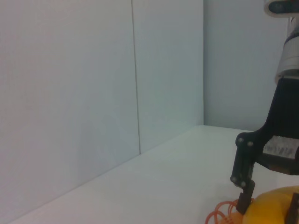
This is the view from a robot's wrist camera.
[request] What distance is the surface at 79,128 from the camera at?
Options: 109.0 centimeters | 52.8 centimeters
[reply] 52.8 centimeters
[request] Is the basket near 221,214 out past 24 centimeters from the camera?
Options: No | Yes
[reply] Yes
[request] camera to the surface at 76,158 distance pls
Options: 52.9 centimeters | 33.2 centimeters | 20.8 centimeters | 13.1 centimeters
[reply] 52.9 centimeters
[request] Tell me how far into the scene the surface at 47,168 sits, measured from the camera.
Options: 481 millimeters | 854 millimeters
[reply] 481 millimeters
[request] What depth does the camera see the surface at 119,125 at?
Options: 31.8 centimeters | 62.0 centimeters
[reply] 62.0 centimeters
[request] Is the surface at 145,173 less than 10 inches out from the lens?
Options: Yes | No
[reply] No
